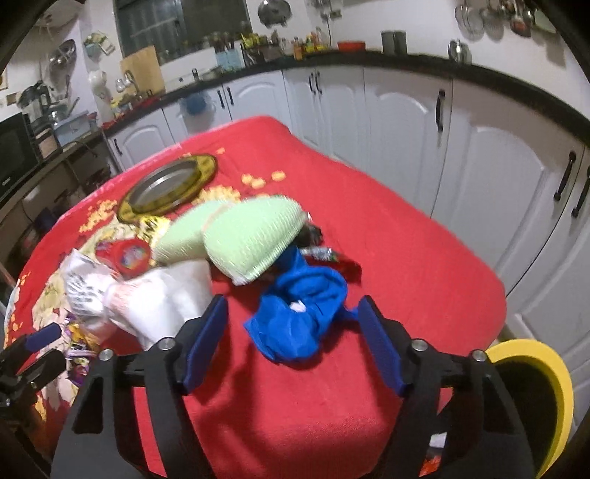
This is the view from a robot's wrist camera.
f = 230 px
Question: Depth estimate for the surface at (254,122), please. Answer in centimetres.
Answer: 45.9 cm.

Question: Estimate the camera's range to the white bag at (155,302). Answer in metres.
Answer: 0.097 m.

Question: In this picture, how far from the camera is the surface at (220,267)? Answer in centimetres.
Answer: 13.9 cm.

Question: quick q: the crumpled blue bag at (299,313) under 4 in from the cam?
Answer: No.

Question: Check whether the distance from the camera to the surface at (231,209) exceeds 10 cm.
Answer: Yes.

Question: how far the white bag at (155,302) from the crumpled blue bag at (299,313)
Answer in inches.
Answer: 3.2 in.

